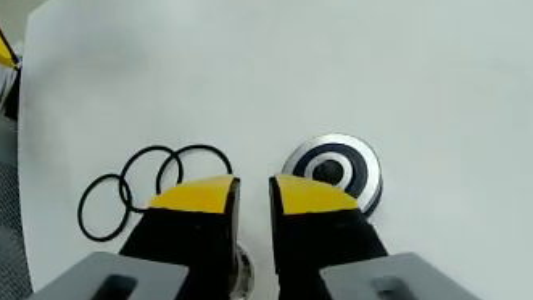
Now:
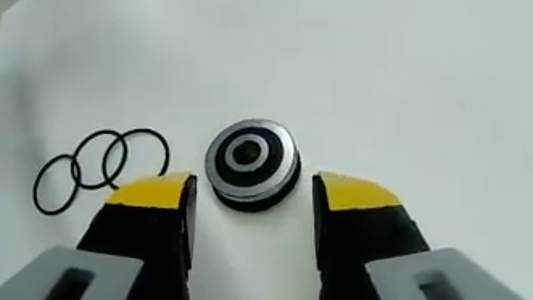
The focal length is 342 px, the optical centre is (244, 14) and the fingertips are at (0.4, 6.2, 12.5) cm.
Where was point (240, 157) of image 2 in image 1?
[321, 176]
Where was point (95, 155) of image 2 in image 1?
[147, 174]
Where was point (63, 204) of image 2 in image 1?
[113, 229]
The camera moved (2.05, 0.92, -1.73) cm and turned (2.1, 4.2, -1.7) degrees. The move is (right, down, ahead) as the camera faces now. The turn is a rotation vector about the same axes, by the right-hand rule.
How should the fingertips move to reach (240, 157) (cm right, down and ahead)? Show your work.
Same point in image 1: (321, 176)
Lens distortion: too large to triangulate
Depth by eye ≈ 13.8 cm
Right of the camera ≈ -0.2 cm
Down from the camera ≈ 6.1 cm
From the fingertips = (right, down, depth) - fingertips = (-0.2, 6.1, 13.8) - (0.4, 6.2, 12.5) = (-0.6, -0.1, 1.3) cm
Would the fingertips close on that exact spot? maybe
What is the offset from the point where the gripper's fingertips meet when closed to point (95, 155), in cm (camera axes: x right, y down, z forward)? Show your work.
Same point in image 1: (147, 174)
Lens distortion: large, but it mostly cancels out here
With the camera's turn undone = (147, 174) rotated by (-2.1, -4.2, 1.7) degrees = (112, 190)
Disparity in y = 190 - 155 = 35 px
Pixels from centre = 190 - 14 = 176 px
Depth = (focal length · move down - pixels from centre · move ahead) / disparity = (342 · 0.92 - 176 · (-1.73)) / 35 = (314.64 - (-304.48)) / 35 = 619.12 / 35 = 17.7 cm
Right of the camera ≈ -8.8 cm
Down from the camera ≈ 8.4 cm
From the fingertips = (right, down, depth) - fingertips = (-8.8, 8.4, 17.7) - (0.4, 6.2, 12.5) = (-9.2, 2.2, 5.2) cm
Would the fingertips close on that exact spot? no
